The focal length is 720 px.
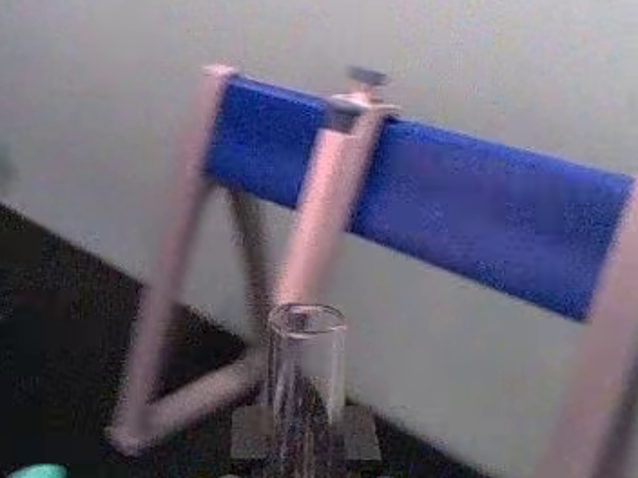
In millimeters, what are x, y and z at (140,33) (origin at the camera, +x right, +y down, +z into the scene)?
(-169, -195, 658)

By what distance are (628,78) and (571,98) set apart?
0.033m

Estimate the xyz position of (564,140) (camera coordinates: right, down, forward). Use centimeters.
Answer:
(14.9, -6.1, 44.2)

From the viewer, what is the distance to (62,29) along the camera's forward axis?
28.75 inches

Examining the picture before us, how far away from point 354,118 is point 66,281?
1.561ft

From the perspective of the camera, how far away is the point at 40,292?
2.332ft

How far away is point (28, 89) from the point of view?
799 millimetres

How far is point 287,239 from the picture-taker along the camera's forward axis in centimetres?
61.6

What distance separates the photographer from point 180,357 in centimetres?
63.1

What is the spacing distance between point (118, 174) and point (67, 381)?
239 millimetres

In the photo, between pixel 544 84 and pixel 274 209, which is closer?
pixel 544 84

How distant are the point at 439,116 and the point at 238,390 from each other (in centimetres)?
27.1

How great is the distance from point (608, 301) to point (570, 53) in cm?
17.5

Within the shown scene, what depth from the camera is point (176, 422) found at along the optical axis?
1.760 ft

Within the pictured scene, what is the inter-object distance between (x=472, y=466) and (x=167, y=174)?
0.377 metres

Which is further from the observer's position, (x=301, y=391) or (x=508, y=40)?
(x=508, y=40)

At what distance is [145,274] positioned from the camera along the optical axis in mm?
746

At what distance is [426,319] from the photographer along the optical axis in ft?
1.780

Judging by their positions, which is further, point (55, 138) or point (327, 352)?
point (55, 138)

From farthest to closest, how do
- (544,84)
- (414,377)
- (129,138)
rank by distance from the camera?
(129,138)
(414,377)
(544,84)

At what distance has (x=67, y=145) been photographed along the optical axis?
2.559ft

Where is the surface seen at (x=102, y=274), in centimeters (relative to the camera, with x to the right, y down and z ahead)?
(-23.4, 3.8, 75.8)

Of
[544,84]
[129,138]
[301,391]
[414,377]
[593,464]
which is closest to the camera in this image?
[301,391]
